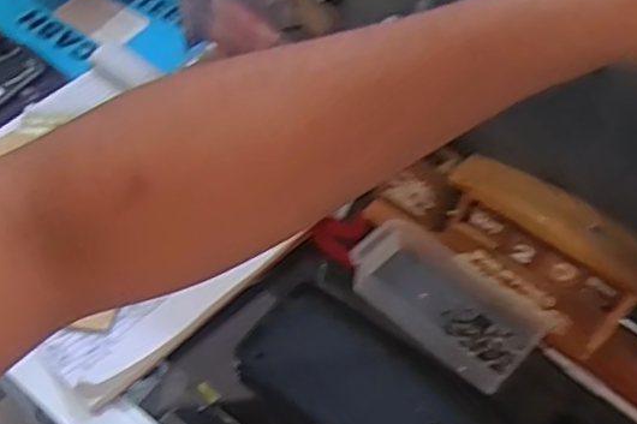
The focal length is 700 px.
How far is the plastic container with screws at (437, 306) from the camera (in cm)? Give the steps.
Edge pixels: (358, 242), (522, 362)
True span ≈ 13.2 cm
Apparent span = √((522 − 358)² + (362 − 242)²) = 203 px
Depth = focal length × true span ÷ apparent span = 700 × 13.2 ÷ 203 = 45.5 cm
